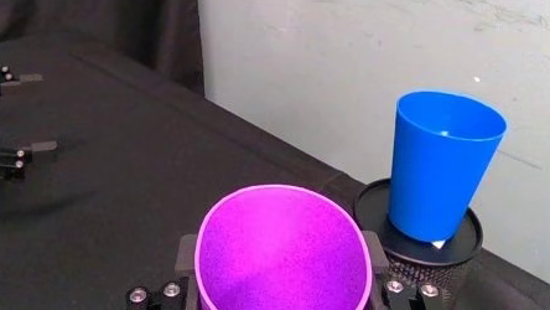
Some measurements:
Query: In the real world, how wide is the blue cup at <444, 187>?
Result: 0.052 metres.
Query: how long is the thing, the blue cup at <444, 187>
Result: 0.095 metres.
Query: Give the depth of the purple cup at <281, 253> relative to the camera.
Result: 0.169 metres.
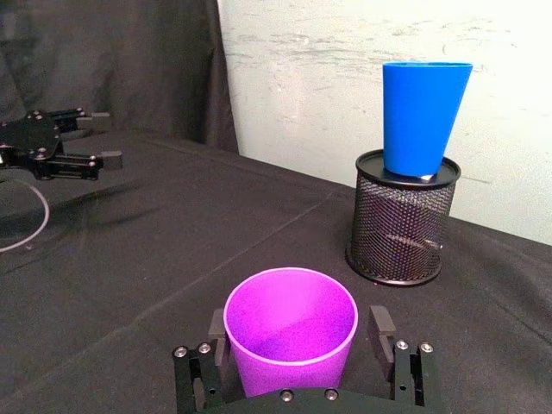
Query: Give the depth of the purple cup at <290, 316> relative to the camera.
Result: 0.171 metres.
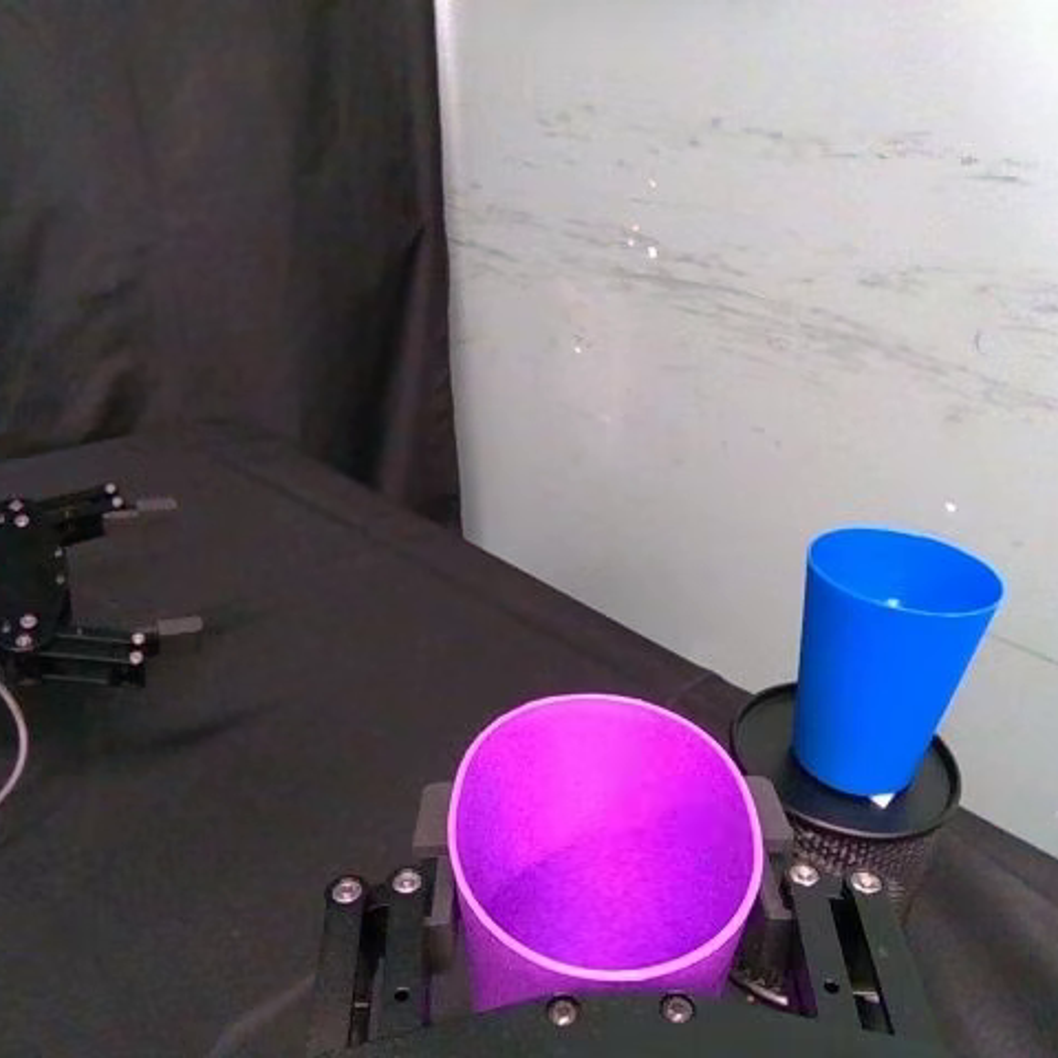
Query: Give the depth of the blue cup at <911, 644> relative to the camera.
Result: 0.269 metres.
